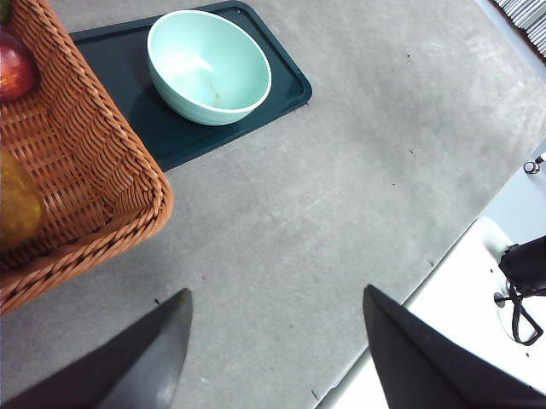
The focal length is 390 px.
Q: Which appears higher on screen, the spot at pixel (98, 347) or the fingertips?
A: The fingertips.
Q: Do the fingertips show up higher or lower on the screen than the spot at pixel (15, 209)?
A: Lower.
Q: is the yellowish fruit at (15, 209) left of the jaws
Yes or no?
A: Yes.
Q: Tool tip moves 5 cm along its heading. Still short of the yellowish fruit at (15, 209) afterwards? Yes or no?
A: Yes.
